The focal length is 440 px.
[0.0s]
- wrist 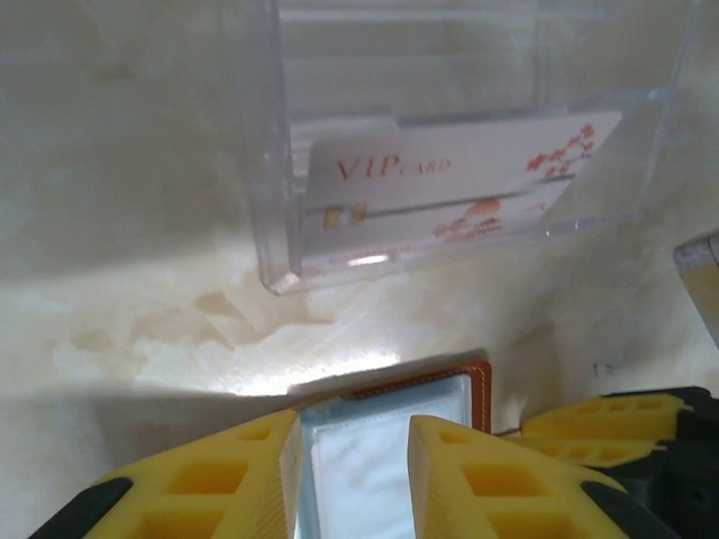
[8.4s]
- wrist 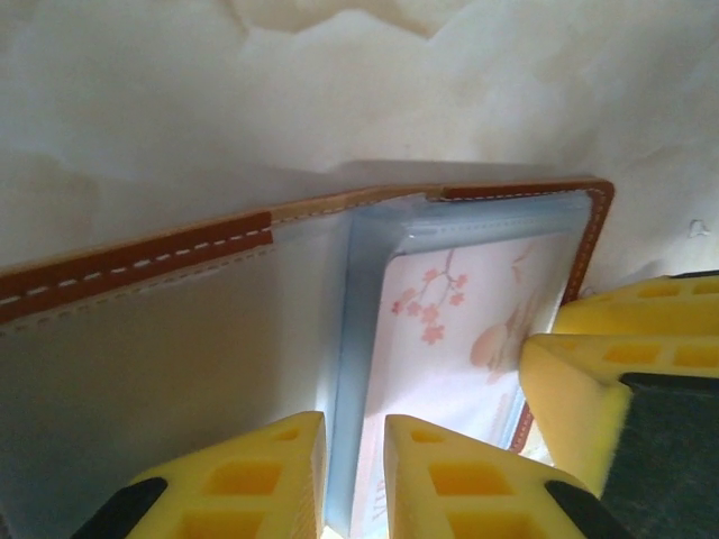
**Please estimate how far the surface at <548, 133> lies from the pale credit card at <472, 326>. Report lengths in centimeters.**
Around 5.0 cm.

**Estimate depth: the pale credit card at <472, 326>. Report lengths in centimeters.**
Around 10.8 cm.

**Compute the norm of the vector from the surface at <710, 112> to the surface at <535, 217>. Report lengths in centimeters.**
They're about 7.7 cm apart.

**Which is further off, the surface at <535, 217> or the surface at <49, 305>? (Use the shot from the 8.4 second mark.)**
The surface at <535, 217> is the more distant one.

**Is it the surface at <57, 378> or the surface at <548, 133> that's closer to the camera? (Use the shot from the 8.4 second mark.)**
I'd say the surface at <57, 378>.

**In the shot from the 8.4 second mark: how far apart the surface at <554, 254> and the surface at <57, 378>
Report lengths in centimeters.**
They're about 11.1 cm apart.

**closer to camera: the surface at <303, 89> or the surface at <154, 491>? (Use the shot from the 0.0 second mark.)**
The surface at <154, 491> is closest.

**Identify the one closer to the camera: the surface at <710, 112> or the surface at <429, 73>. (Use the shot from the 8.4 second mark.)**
The surface at <429, 73> is closest.

